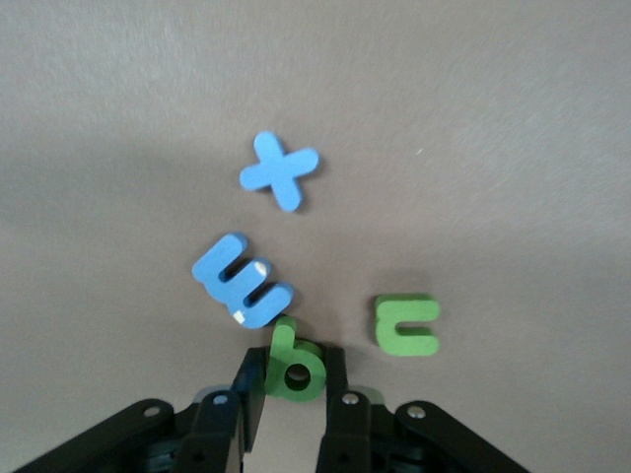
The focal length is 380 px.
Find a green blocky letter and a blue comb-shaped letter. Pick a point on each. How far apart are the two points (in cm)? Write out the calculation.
Green blocky letter: pixel (395, 309), depth ≈ 14.7 cm
Blue comb-shaped letter: pixel (233, 291), depth ≈ 14.9 cm
Offset across the image ≈ 6.3 cm
Depth offset = 14.9 - 14.7 = 0.2 cm
Total distance = sqrt(offset across the image^2 + depth offset^2) = sqrt(6.3^2 + 0.2^2) = 6.3 cm
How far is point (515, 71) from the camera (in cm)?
13.6
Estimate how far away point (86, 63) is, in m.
0.143
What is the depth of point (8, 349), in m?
0.168
